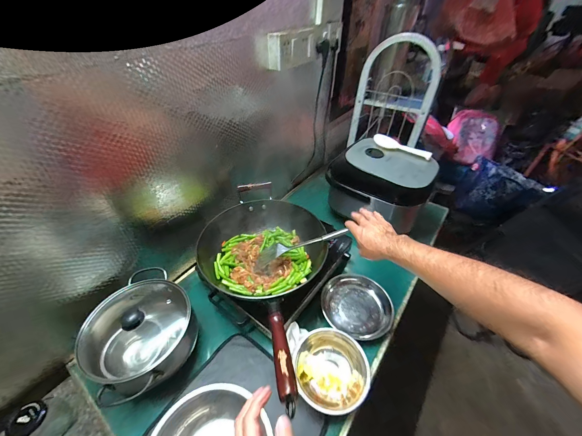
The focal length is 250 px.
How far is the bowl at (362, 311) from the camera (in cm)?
68.4
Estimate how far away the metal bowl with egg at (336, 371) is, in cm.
55.4
